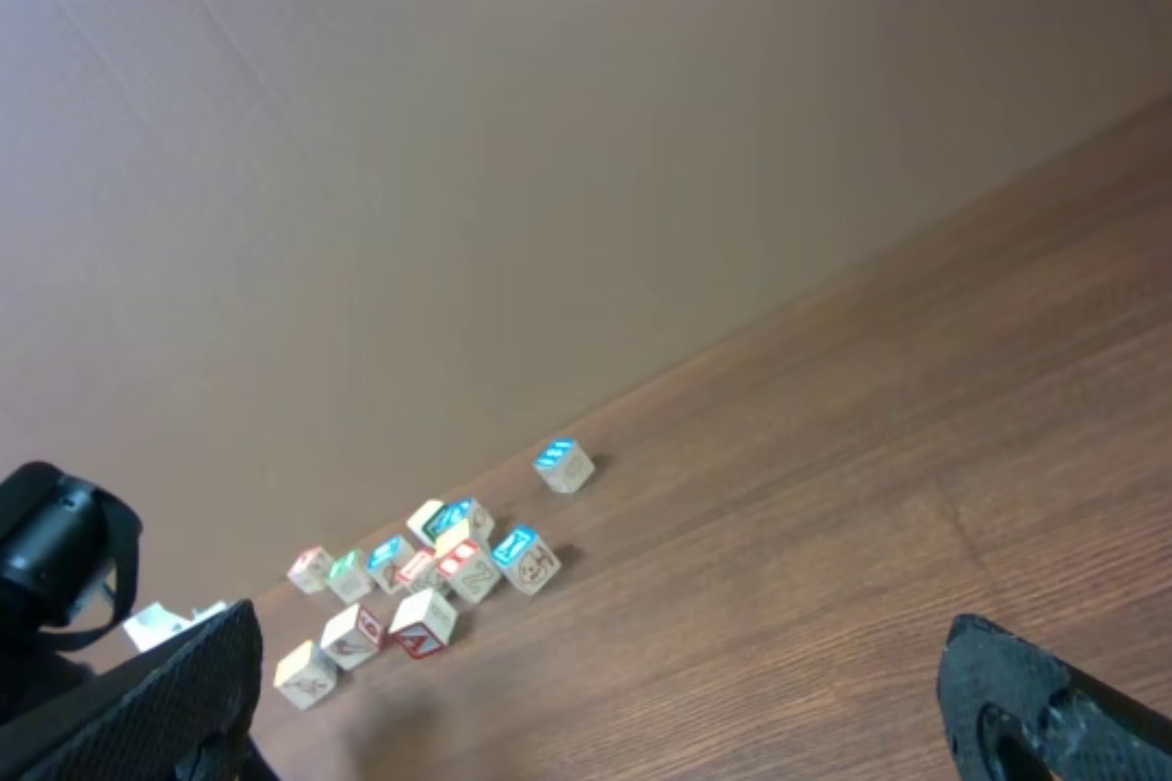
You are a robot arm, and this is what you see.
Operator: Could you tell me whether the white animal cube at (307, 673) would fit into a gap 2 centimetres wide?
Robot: no
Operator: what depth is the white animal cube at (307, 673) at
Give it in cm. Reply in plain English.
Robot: The camera is separated from the white animal cube at (307, 673) by 51 centimetres.
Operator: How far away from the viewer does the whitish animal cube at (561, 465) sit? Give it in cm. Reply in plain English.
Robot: The range from the camera to the whitish animal cube at (561, 465) is 54 centimetres.
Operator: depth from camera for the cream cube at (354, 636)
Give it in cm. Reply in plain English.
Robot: Along the camera's viewing axis, the cream cube at (354, 636) is 51 centimetres out.
